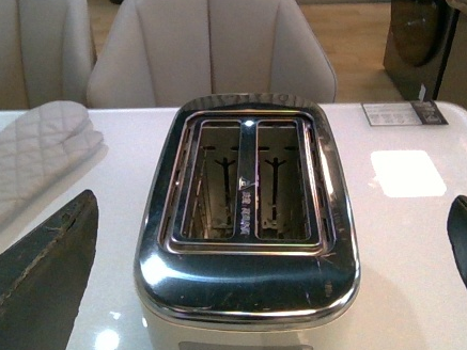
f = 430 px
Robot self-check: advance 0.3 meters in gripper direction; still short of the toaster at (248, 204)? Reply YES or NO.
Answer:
NO
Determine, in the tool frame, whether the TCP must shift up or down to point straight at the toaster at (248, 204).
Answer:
down
